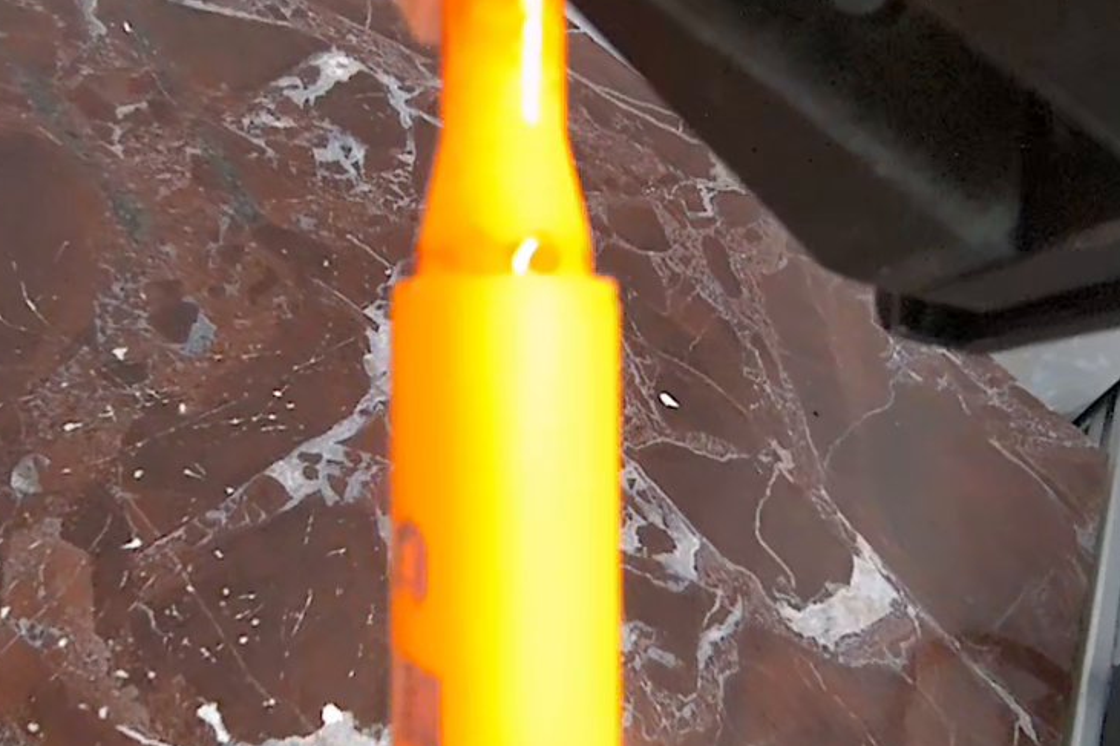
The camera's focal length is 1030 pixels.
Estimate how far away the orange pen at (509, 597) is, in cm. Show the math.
True size ≈ 1.4 cm
Opposite edges: (391, 597), (622, 597)
Apparent size = 622 - 391 = 231 px
Distance = focal length * true size / apparent size = 1030 * 1.4 / 231 = 6.2 cm
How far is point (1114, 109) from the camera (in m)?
0.07
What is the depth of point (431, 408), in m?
0.06
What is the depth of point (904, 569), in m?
0.39
